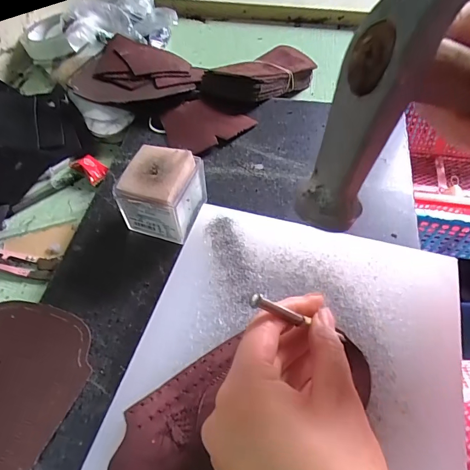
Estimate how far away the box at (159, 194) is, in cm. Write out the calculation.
Opposite edges: (159, 146), (159, 238)
Actual size ≈ 7.8 cm
Apparent size = 238 - 146 = 92 px
Focal length ≈ 380 px
Depth = focal length * actual size / apparent size = 380 * 7.8 / 92 = 32.2 cm
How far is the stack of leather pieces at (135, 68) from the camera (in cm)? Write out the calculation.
Opposite edges: (67, 86), (203, 70)
Actual size ≈ 16.6 cm
Apparent size = sqrt((203 - 67)^2 + (86 - 70)^2) = 137 px
Depth = focal length * actual size / apparent size = 380 * 16.6 / 137 = 46.0 cm
